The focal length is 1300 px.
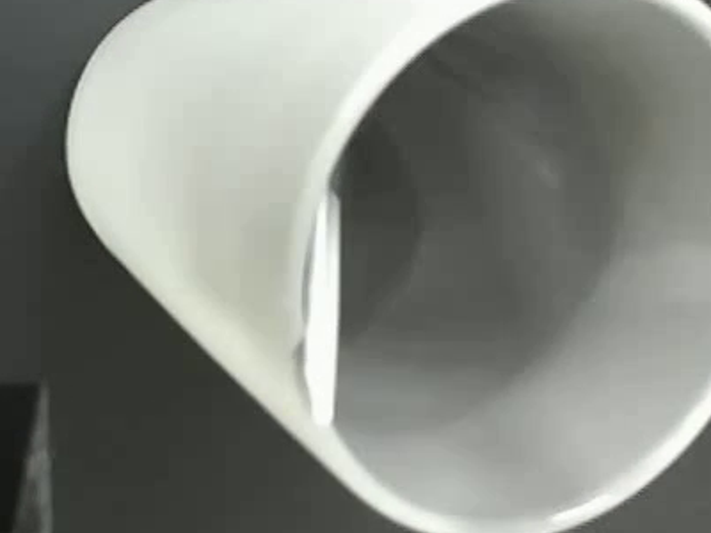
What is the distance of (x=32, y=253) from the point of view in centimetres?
28.7

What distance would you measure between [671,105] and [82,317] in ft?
0.48

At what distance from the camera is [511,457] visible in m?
0.22

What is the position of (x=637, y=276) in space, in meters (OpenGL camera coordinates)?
(0.047, -0.002, -0.230)

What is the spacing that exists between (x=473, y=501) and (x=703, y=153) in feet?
0.21

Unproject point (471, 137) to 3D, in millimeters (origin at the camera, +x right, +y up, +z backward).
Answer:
(23, 27, -277)

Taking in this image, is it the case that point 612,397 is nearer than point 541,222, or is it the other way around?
point 612,397

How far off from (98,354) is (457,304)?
8.5cm

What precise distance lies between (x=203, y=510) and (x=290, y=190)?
172mm

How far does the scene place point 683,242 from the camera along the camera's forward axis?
0.22 metres

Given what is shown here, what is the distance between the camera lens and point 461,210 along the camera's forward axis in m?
0.28

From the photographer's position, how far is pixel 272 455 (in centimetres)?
33.1

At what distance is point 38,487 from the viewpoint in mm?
138

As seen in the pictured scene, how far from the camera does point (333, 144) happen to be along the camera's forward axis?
16.8 centimetres

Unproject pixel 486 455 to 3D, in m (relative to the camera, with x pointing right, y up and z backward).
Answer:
(0.021, -0.031, -0.220)

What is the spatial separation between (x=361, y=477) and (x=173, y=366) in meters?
0.13

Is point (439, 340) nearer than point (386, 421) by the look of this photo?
No

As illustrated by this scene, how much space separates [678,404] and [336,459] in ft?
0.20

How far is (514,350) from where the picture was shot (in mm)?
249

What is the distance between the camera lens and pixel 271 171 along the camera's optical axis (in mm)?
179
